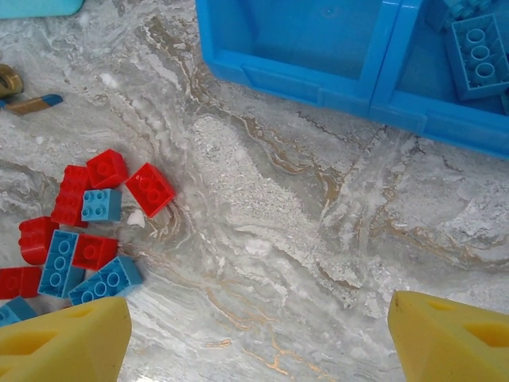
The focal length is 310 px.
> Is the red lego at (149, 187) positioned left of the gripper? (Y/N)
Y.
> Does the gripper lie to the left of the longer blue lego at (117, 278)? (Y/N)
N.
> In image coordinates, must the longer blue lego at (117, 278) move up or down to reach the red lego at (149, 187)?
Up.
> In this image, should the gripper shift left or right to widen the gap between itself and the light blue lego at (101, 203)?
Right.
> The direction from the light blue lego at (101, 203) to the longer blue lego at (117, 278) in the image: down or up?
Down.
